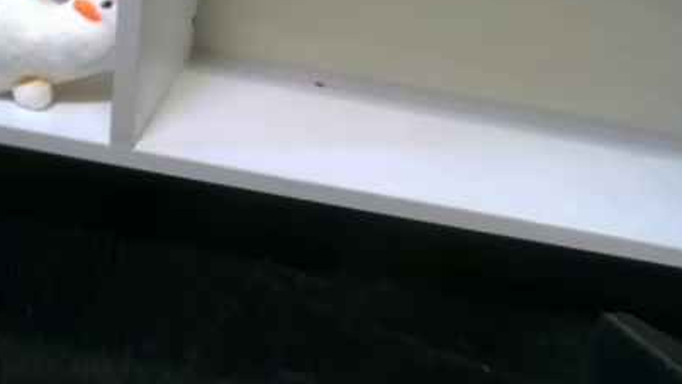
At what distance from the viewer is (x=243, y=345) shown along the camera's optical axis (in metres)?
0.317

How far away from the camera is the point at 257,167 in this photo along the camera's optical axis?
0.313 metres

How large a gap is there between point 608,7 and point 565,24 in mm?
35

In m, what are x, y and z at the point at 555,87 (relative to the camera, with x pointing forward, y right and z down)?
(0.522, 0.189, -0.094)

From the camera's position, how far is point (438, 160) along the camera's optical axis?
384 mm

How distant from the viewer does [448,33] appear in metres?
0.485

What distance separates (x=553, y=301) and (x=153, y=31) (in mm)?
330

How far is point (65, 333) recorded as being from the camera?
0.290 m

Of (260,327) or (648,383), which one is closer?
(648,383)

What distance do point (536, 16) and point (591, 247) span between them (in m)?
0.228

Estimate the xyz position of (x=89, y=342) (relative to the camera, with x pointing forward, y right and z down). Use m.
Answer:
(0.290, -0.136, 0.082)

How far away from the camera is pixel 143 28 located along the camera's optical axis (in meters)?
0.269

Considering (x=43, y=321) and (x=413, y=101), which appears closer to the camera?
(x=43, y=321)

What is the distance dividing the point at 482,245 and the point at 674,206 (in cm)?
12.7

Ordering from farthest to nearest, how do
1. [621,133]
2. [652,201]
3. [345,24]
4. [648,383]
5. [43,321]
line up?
[621,133] → [345,24] → [652,201] → [43,321] → [648,383]

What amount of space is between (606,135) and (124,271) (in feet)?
1.360

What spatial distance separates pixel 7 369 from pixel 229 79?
14.14 inches

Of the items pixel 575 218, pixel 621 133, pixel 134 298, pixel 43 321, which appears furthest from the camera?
pixel 621 133

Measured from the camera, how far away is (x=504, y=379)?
348 millimetres

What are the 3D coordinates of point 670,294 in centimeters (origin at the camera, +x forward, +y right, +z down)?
(47.1, 25.0, 7.7)

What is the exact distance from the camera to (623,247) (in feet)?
1.147

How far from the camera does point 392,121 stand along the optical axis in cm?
42.7

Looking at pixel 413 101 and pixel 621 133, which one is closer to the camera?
pixel 413 101
